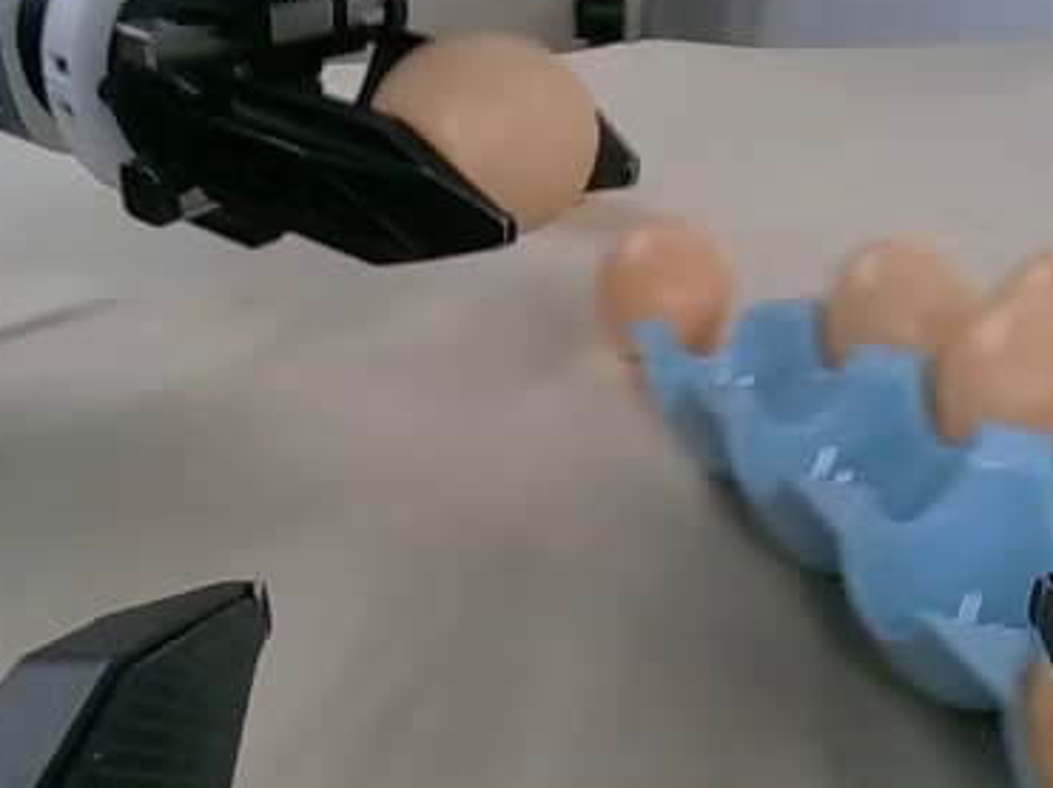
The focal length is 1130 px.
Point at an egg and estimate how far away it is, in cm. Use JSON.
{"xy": [493, 100], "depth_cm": 24.3}
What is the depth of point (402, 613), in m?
0.25
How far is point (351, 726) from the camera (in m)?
0.21
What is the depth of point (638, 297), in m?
0.34
